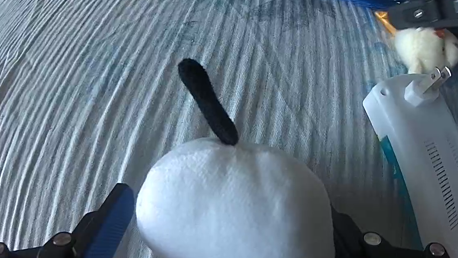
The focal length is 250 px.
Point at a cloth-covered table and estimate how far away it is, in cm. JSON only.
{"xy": [50, 47], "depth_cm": 19.0}
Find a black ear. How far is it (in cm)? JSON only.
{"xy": [207, 105], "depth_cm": 8.1}
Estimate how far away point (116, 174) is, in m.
0.13
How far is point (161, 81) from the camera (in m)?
0.16
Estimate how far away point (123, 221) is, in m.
0.09
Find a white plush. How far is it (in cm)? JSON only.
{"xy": [235, 219], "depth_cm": 6.5}
